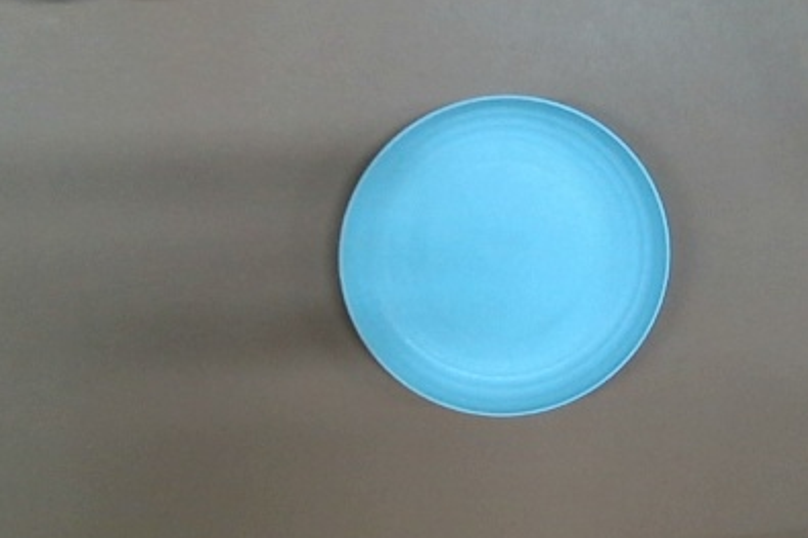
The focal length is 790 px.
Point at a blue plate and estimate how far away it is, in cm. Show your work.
Location: (508, 232)
Endpoints: (340, 255), (667, 255)
Size in the image = 667 − 340 = 327 px
Actual size ≈ 20.4 cm
Distance from the camera = focal length × actual size ÷ size in the image = 790 × 20.4 ÷ 327 = 49.3 cm
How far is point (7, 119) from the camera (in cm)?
48.3
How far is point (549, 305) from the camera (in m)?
0.51
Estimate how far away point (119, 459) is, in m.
0.54
